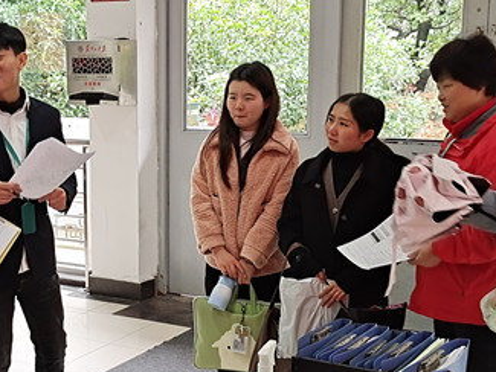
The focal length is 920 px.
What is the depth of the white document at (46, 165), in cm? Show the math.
Edge pixels: (20, 197), (72, 147)
Physical size: about 21.4 cm
Size in the image = sqrt((72 - 20)^2 + (197 - 147)^2) = 72 px
Depth = focal length * physical size / size in the image = 920 * 21.4 / 72 = 273.4 cm
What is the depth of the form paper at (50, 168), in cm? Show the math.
Edge pixels: (20, 197), (73, 148)
Physical size: about 21.5 cm
Size in the image = sqrt((73 - 20)^2 + (197 - 148)^2) = 72 px
Depth = focal length * physical size / size in the image = 920 * 21.5 / 72 = 274.7 cm
